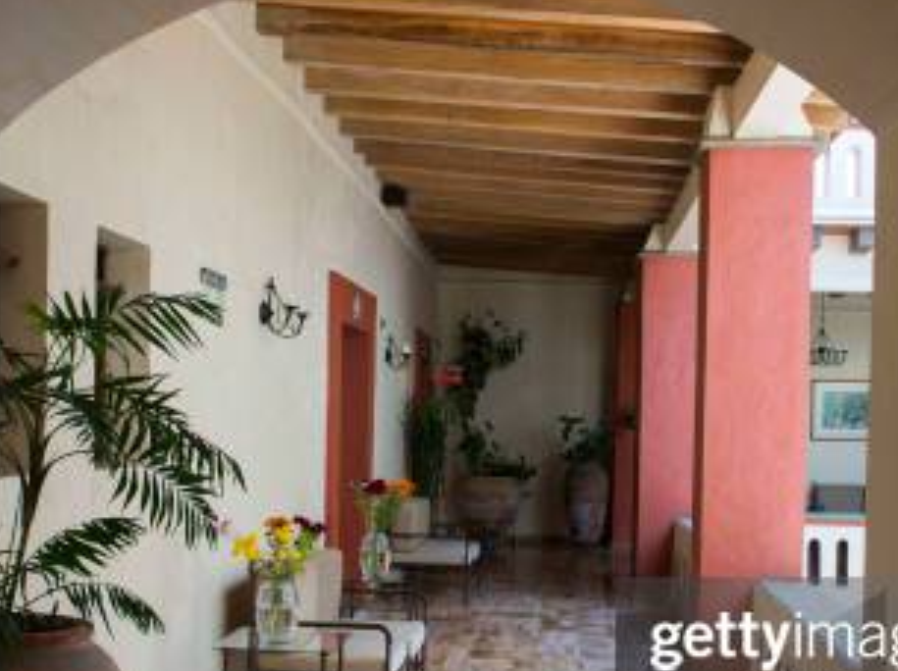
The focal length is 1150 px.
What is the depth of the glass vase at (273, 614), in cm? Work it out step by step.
Edge pixels: (276, 575), (276, 644)
True span ≈ 25.9 cm
Span in pixels = 644 - 575 = 69 px
Distance from the camera = focal length × true span / span in pixels = 1150 × 25.9 / 69 = 431.7 cm
